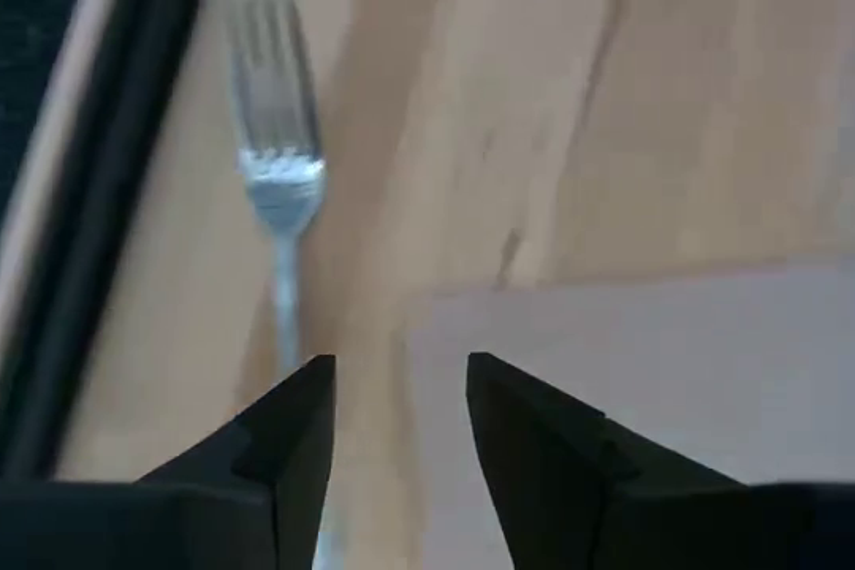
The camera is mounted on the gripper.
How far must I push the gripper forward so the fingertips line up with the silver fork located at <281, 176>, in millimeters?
81 mm forward.

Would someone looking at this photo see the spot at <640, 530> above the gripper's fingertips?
No.

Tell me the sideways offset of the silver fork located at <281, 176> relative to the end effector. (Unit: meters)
Looks like 0.037 m to the left.

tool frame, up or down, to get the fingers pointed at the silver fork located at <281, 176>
It's up in the gripper's frame.

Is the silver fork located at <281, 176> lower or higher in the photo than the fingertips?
The silver fork located at <281, 176> is higher in the photo.

